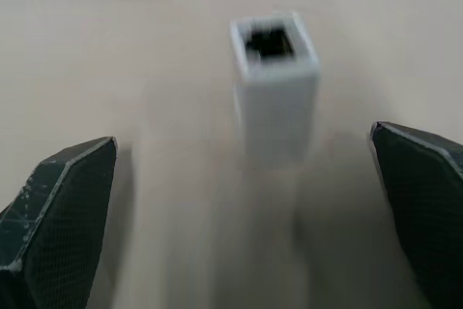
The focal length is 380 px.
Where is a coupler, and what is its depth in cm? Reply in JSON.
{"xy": [275, 80], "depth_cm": 8.5}
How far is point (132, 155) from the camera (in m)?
0.11
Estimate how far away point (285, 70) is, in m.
0.09
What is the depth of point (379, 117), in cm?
10.8
